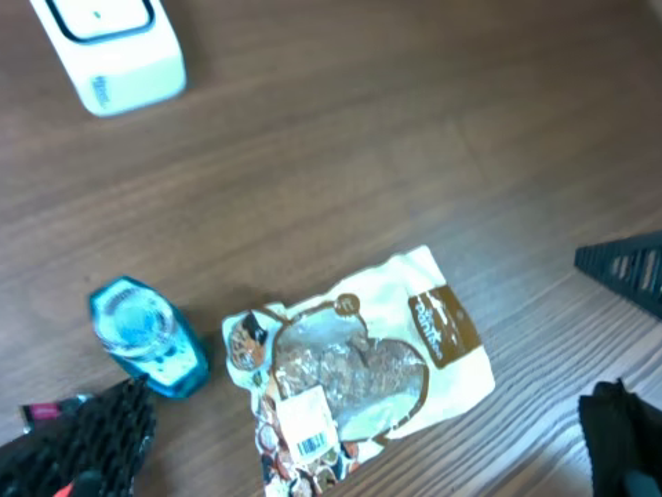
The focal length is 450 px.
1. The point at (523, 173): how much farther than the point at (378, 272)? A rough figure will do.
10 centimeters
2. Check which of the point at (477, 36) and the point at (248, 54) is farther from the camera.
the point at (477, 36)
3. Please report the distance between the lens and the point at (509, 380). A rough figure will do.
43 centimeters
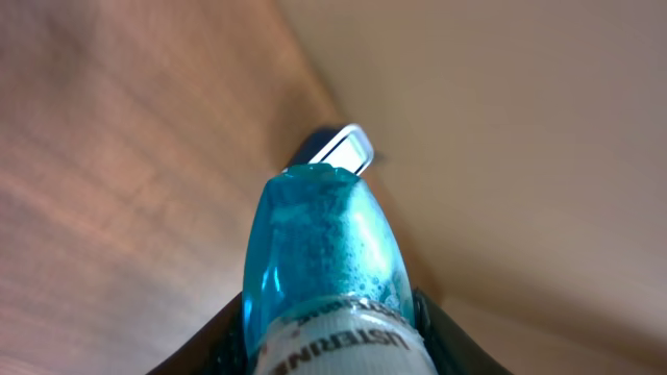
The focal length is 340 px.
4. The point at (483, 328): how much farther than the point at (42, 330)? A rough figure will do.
70 centimeters
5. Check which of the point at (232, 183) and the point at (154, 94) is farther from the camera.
the point at (232, 183)
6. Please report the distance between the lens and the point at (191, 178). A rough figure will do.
43 centimeters
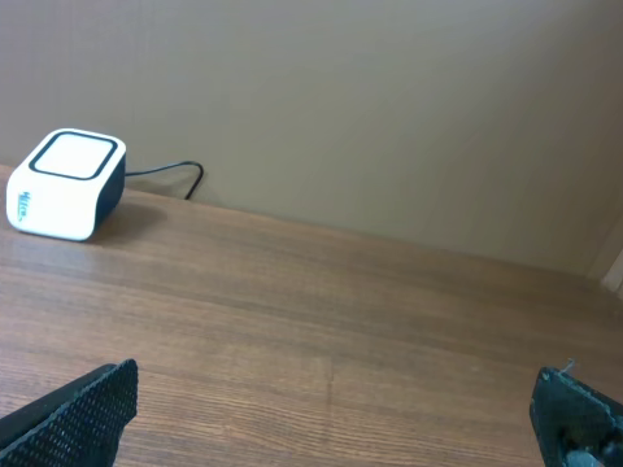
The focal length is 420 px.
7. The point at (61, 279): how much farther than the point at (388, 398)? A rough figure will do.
5 centimeters
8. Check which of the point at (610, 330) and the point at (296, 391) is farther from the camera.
the point at (610, 330)
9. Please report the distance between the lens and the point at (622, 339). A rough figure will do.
53 centimeters
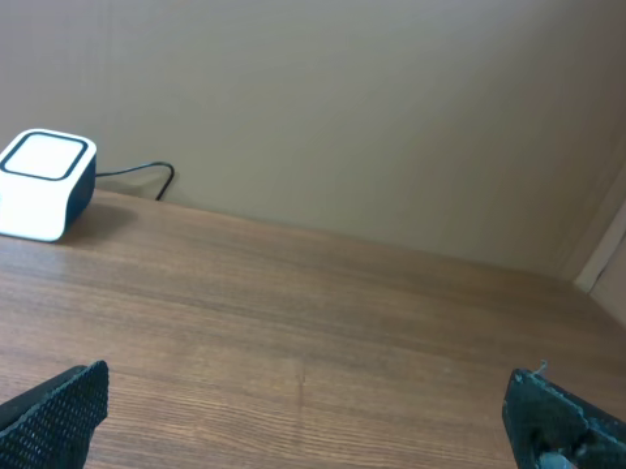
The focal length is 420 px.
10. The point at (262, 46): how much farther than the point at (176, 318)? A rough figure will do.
15 centimeters
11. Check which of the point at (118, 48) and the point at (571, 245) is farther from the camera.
the point at (571, 245)
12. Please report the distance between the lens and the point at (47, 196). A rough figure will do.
43 centimeters
